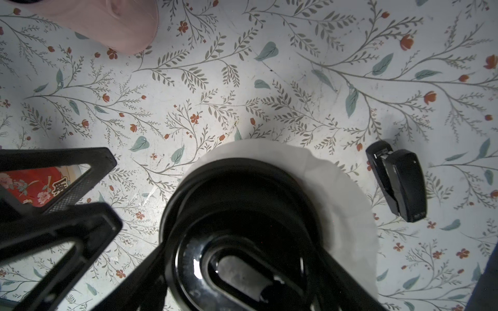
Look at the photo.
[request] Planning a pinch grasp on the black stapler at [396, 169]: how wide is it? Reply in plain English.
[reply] It measures about 54 mm.
